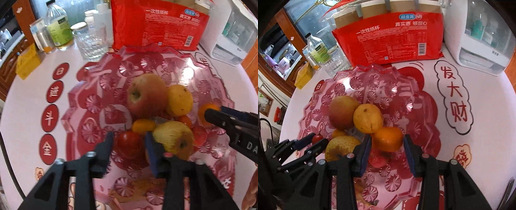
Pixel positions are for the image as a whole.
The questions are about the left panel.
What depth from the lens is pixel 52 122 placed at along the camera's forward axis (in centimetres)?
18.0

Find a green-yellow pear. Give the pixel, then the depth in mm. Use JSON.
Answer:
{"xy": [174, 137], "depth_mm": 109}

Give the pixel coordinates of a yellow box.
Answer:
(28, 62)

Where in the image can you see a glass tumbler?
(92, 42)

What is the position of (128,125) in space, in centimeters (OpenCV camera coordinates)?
(0.0, 3.5, 18.1)

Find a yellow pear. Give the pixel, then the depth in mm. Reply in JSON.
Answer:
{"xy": [180, 100], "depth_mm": 148}

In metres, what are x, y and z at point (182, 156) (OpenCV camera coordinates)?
(0.061, 0.059, 0.102)

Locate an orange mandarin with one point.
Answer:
[204, 109]

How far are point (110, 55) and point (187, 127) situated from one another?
157mm

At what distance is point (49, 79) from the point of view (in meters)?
0.230

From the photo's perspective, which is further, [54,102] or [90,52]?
[90,52]

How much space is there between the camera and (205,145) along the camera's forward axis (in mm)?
142

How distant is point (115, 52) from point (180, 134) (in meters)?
0.157

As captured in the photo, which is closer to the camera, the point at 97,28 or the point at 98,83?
the point at 98,83

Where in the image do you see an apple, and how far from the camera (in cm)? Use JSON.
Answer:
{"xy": [146, 95], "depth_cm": 13.8}

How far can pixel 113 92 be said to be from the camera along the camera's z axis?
17.6 centimetres

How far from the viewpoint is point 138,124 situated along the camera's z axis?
0.151 m

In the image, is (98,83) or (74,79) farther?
(74,79)

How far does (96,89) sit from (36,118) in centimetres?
17.8

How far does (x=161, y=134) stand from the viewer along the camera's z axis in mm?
115

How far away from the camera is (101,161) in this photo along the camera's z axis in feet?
0.237

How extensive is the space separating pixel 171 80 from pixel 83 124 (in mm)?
176

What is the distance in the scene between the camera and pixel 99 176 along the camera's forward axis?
6.4 centimetres
